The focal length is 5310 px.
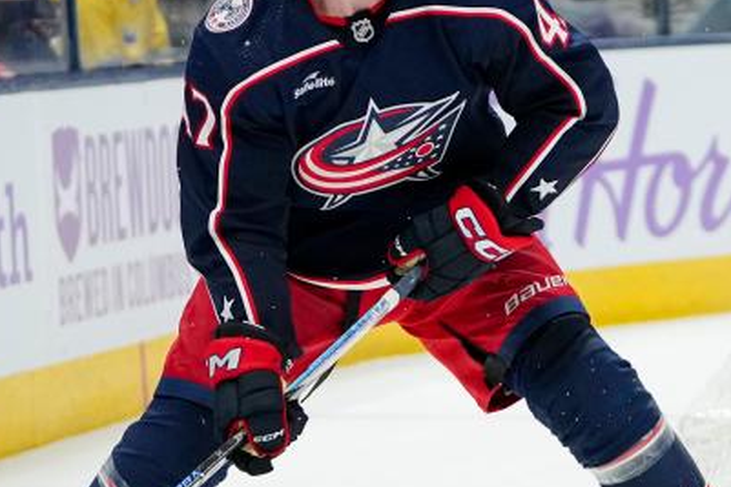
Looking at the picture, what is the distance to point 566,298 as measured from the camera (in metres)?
6.35

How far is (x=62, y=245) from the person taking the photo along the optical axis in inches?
432

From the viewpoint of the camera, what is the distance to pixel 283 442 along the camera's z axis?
5931 mm

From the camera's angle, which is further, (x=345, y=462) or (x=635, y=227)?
(x=635, y=227)

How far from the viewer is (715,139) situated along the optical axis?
1405cm

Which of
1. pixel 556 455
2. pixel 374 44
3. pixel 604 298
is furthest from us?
pixel 604 298

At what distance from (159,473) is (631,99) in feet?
24.9

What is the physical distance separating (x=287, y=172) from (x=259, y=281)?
5.1 inches

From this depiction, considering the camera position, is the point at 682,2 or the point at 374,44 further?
the point at 682,2

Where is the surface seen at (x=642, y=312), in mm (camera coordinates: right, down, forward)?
(731, 183, 13997)

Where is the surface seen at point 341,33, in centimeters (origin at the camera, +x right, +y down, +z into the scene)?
(-3, -24, 600)

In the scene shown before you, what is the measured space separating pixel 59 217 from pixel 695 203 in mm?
3485

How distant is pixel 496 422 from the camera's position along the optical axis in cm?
1088

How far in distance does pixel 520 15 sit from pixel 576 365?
0.42 m

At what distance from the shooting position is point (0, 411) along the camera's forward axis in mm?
10633

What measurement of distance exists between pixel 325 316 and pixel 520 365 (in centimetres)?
31

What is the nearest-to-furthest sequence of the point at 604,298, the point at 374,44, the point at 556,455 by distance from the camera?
the point at 374,44
the point at 556,455
the point at 604,298

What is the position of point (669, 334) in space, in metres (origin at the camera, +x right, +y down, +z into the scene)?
(0.77, 0.23, 13.43)

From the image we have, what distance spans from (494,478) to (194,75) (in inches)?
146

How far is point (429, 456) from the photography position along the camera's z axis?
403 inches

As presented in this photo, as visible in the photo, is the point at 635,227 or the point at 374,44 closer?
the point at 374,44

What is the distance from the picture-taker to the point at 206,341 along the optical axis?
625cm

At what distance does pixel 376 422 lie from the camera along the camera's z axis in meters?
11.2
